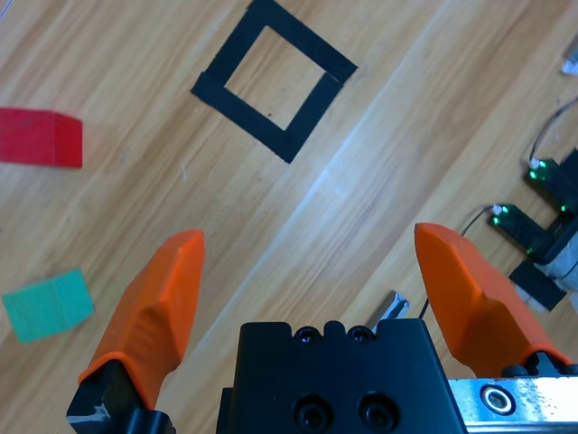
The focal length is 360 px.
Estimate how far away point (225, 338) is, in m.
0.318
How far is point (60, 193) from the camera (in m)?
0.298
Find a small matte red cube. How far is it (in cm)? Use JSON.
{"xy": [39, 137], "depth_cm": 25.4}
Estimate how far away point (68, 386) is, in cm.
31.3
